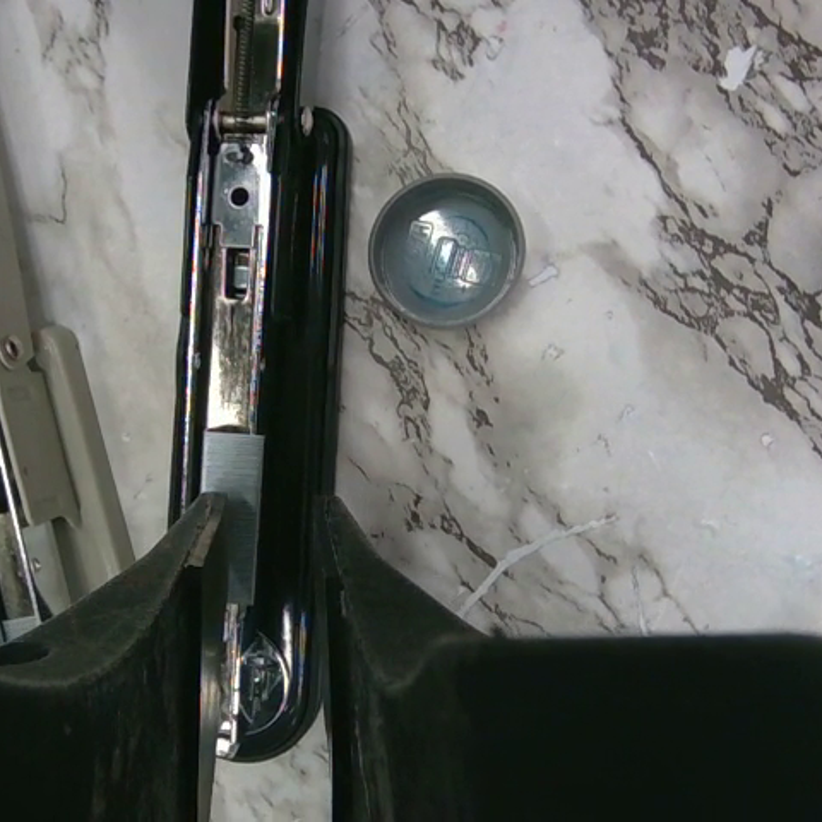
> What is the projected distance from the fingertips to the grey bottle cap along the approach direction? Answer in inches. Tell me briefly.
1.9 inches more.
> Should the hand be moved left or right to match up with the grey bottle cap? Answer in a sentence.
That's right.
